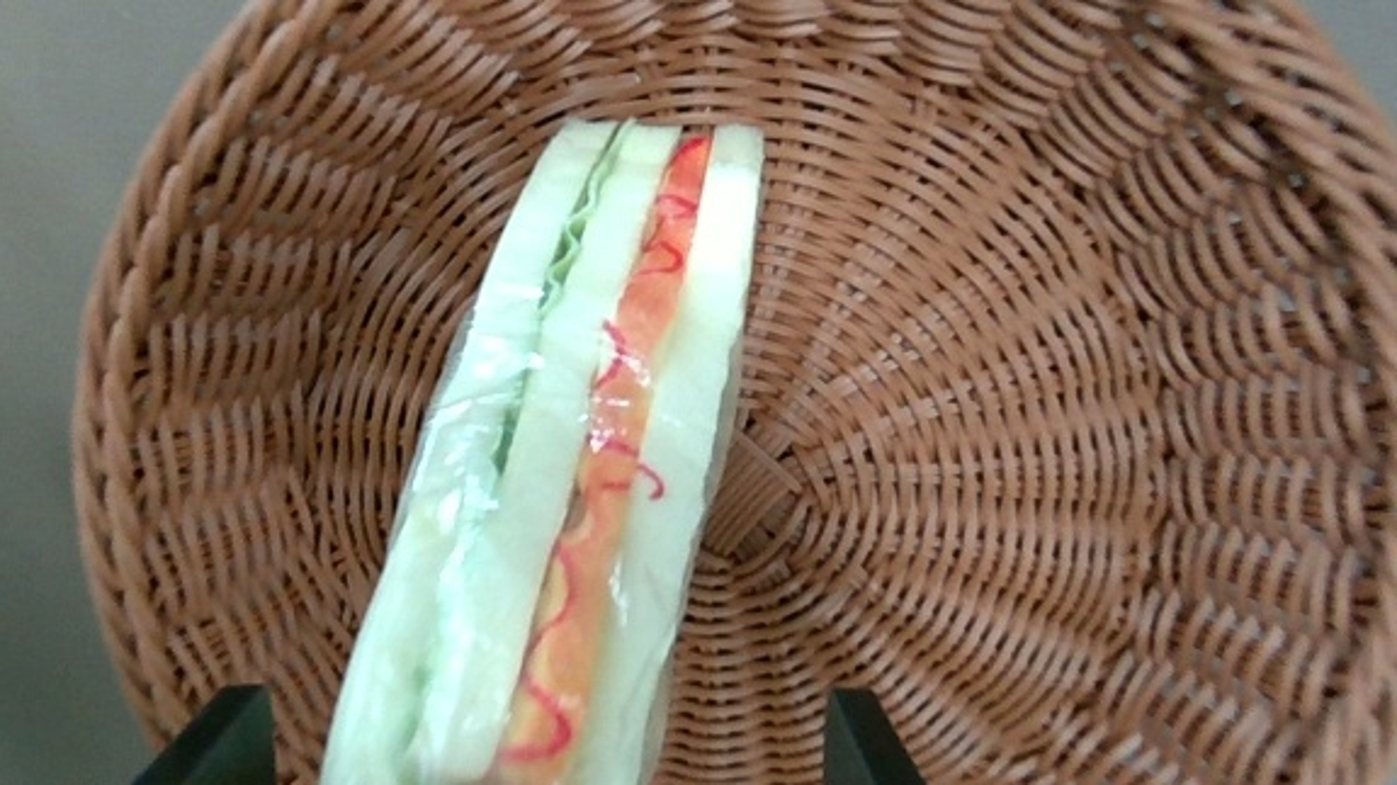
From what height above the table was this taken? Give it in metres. 0.246 m
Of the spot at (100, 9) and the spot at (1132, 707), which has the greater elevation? the spot at (1132, 707)
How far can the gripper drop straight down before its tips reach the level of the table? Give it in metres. 0.097 m
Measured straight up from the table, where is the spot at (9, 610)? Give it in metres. 0.000 m
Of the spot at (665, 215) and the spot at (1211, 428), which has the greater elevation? the spot at (665, 215)
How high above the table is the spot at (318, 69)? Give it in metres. 0.044 m
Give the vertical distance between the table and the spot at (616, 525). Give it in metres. 0.098 m
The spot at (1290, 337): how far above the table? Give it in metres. 0.038 m
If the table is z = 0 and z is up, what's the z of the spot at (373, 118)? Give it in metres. 0.028 m
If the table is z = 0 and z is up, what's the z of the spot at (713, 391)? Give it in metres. 0.076 m
